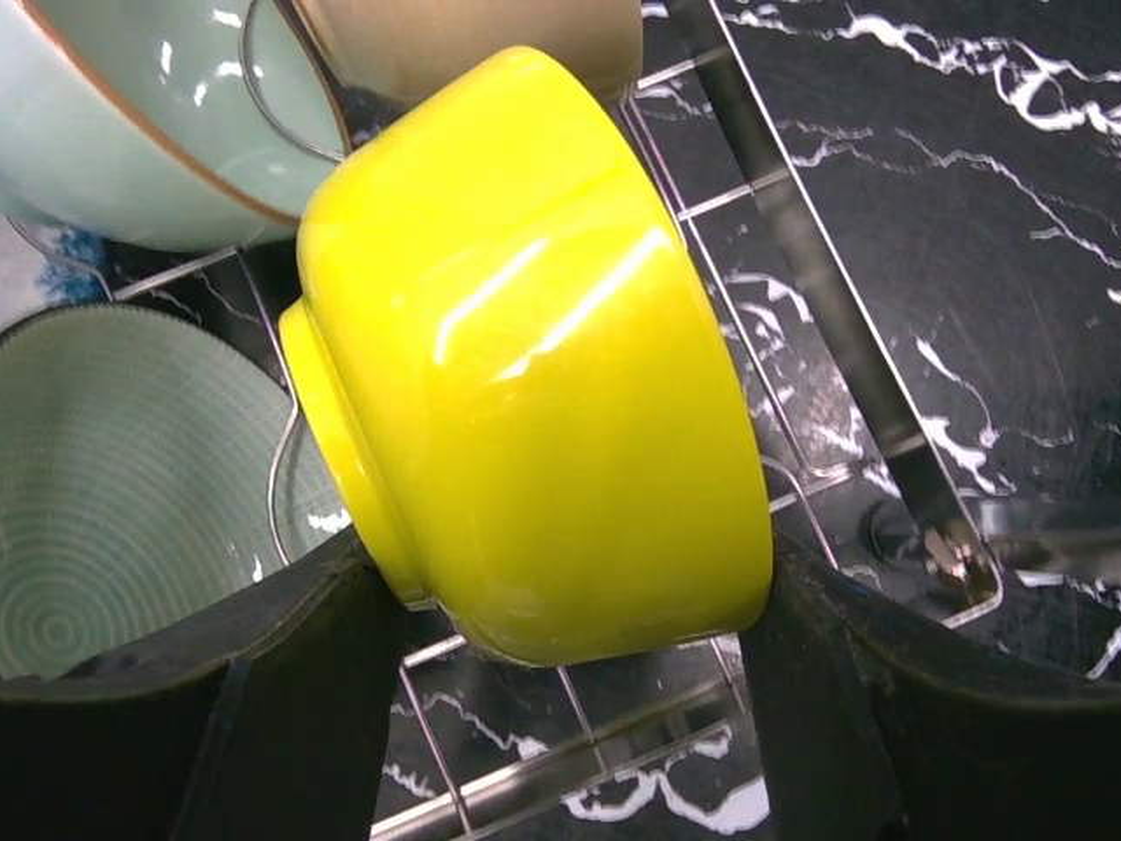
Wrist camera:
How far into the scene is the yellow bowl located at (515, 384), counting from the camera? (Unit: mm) Approximately 93 millimeters.
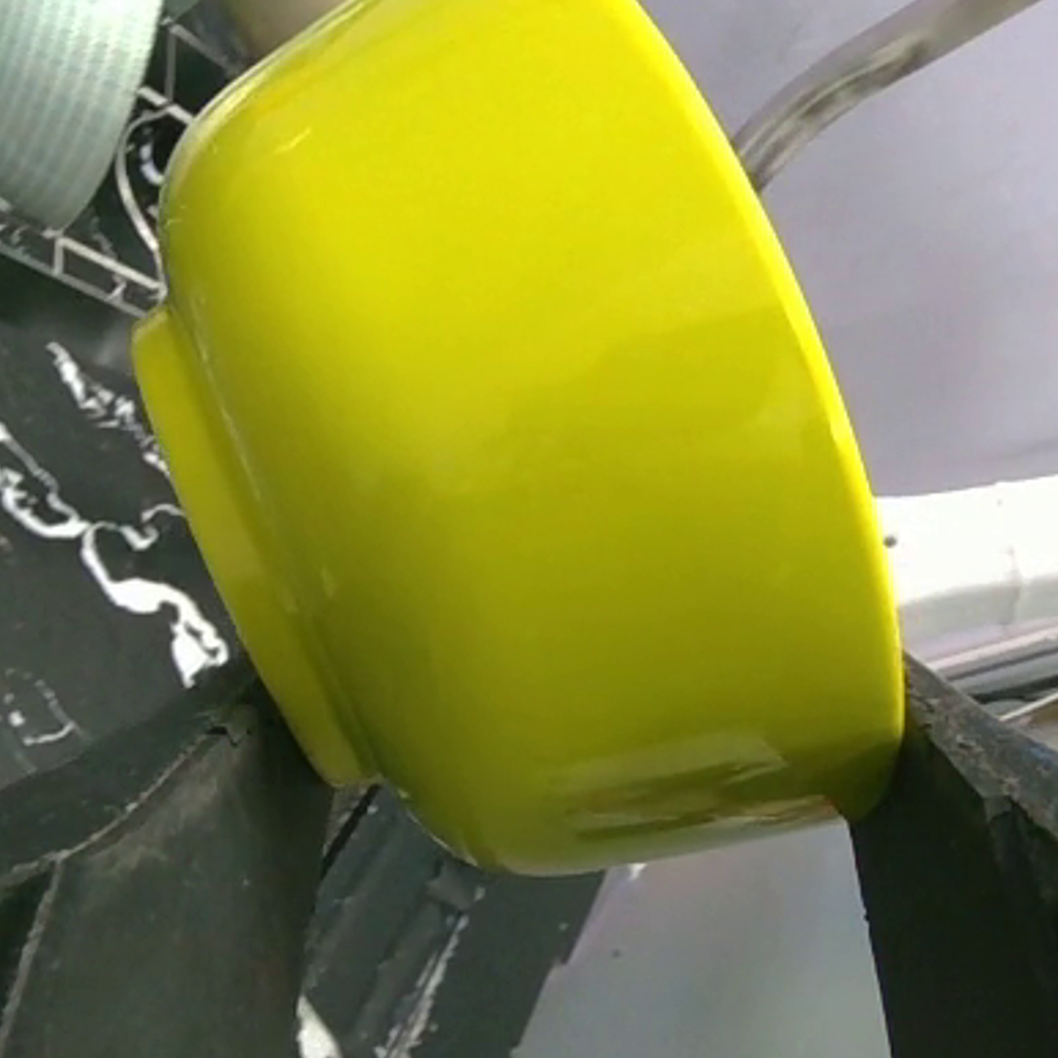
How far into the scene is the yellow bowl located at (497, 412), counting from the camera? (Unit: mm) Approximately 94 millimeters.
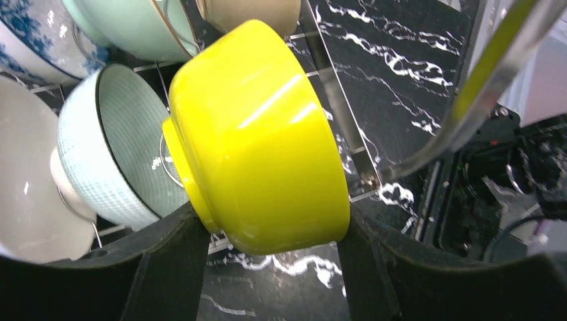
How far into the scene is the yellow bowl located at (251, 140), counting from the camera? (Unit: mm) Approximately 93 millimeters.
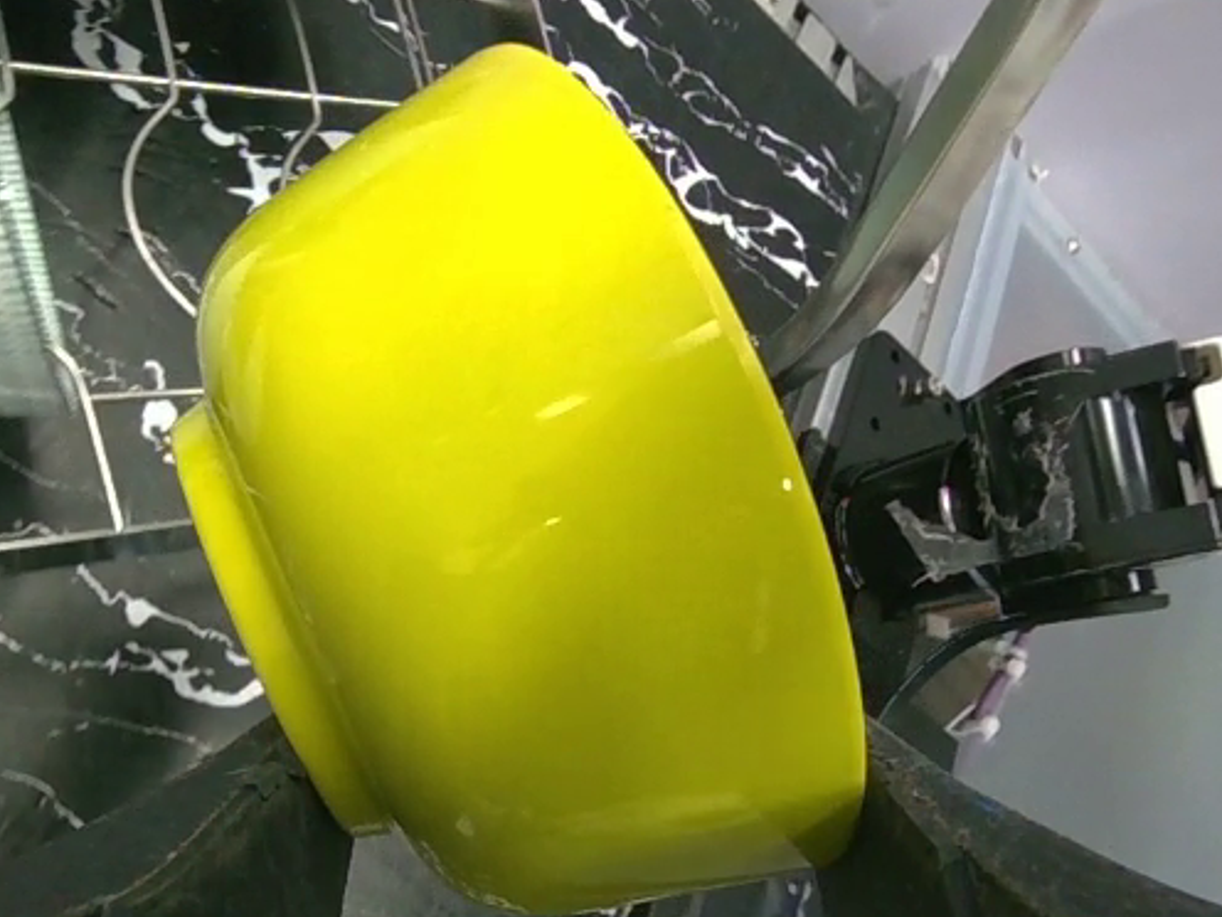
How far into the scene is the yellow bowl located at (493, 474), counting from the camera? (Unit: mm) Approximately 94 millimeters.
